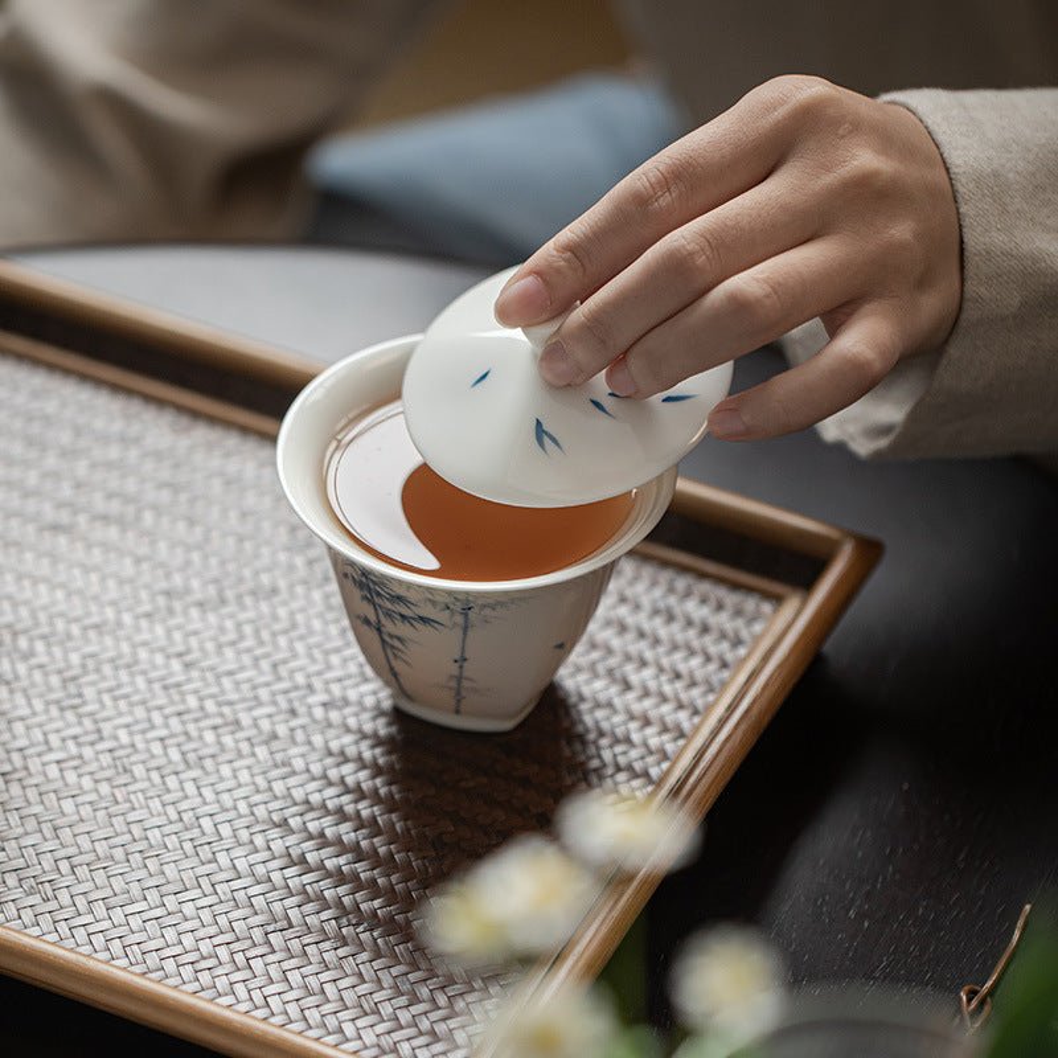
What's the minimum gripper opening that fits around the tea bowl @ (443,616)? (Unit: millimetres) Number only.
98

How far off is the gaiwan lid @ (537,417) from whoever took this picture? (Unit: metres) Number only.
0.503

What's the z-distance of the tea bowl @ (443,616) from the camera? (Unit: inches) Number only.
20.5

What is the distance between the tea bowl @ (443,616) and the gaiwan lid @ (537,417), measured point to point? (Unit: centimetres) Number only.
5.7

